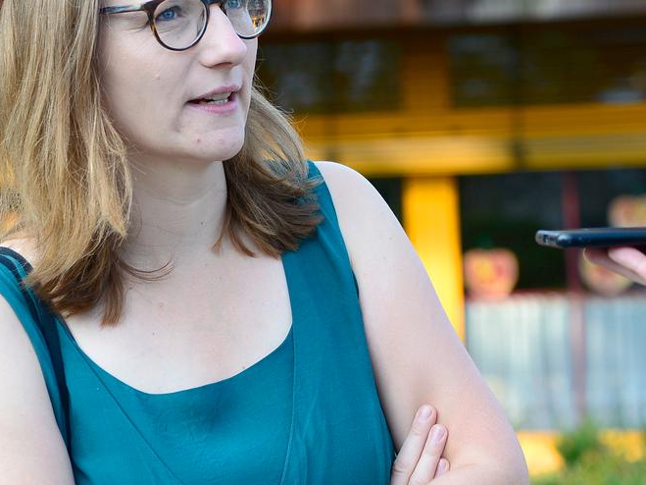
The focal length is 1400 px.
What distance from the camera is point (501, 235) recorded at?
18.4ft

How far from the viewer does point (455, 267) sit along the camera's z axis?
5.64 meters

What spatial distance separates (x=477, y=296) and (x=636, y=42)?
3.93 feet

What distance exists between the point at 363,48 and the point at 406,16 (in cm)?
39

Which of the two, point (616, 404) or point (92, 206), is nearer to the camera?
point (92, 206)

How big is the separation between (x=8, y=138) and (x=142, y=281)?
29cm

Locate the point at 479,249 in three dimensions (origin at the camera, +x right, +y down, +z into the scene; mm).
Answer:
(637, 30, 5657)

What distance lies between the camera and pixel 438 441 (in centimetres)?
189

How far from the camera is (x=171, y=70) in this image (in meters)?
1.85

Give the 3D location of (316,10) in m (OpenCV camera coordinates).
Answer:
(-0.03, -0.88, 5.28)

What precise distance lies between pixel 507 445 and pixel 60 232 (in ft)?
2.20

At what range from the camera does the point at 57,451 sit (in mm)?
1735

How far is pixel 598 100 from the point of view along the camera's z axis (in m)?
5.56

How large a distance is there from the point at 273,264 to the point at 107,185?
27cm

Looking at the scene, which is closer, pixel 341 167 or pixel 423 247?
pixel 341 167

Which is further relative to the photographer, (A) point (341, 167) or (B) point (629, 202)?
(B) point (629, 202)

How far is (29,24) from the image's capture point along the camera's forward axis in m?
1.89

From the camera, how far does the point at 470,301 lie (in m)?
5.67

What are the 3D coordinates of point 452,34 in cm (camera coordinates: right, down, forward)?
(52, -84, 561)

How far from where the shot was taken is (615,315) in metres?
5.62

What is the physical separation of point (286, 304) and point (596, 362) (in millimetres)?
3909
